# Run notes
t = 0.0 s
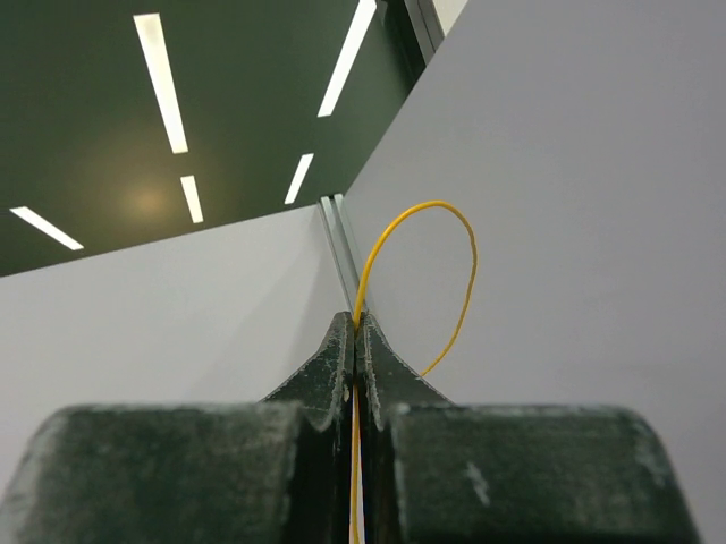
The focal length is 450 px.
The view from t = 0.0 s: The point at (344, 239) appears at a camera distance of 25.0 in.
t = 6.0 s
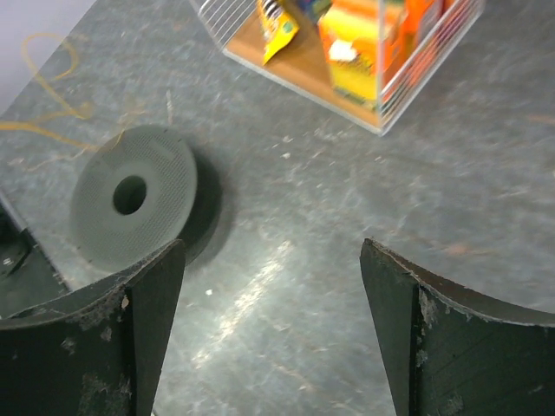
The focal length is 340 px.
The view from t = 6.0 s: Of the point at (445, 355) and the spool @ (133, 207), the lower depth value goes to the point at (445, 355).
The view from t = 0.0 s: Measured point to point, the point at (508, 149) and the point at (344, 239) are 15.1 in apart.
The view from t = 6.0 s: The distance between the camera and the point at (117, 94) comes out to 23.7 in.
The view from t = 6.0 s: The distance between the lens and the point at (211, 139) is 19.7 in.
